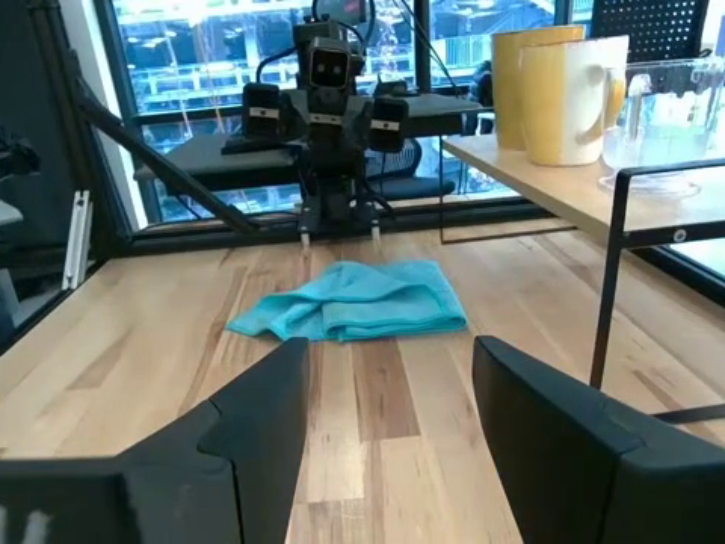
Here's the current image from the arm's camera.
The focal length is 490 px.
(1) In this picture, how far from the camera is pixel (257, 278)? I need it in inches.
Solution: 25 in
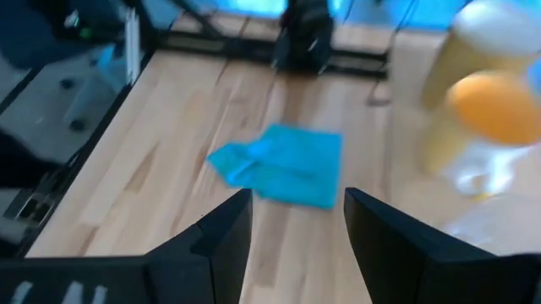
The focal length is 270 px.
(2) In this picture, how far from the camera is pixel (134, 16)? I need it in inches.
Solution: 23 in
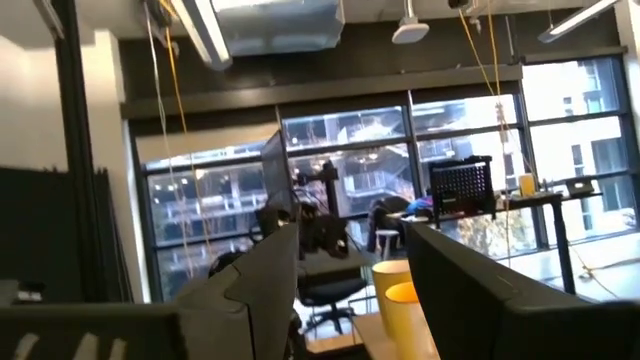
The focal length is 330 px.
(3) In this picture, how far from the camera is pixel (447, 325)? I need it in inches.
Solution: 3 in
